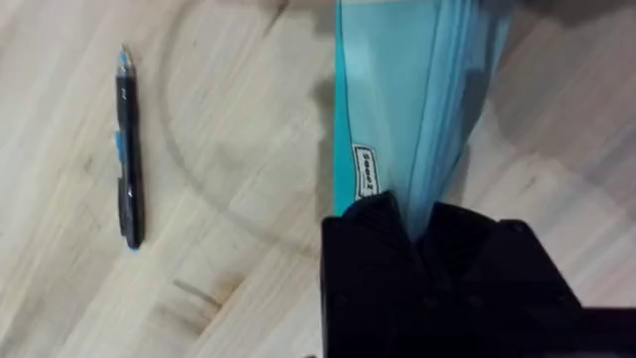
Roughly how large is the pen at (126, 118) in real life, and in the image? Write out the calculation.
Physical size ~ 14.6 cm
Opposite edges: (122, 46), (134, 248)
Size in the image = sqrt((134 - 122)**2 + (248 - 46)**2) = 202 px
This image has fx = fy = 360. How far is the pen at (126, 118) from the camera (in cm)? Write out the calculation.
Distance = focal length * physical size / size in the image = 360 * 14.6 / 202 = 26.0 cm
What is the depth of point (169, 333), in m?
0.31
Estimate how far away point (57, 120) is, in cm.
26.0
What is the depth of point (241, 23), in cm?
23.6
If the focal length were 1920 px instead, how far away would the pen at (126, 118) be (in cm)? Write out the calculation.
Distance = focal length * physical size / size in the image = 1920 * 14.6 / 202 = 138.8 cm
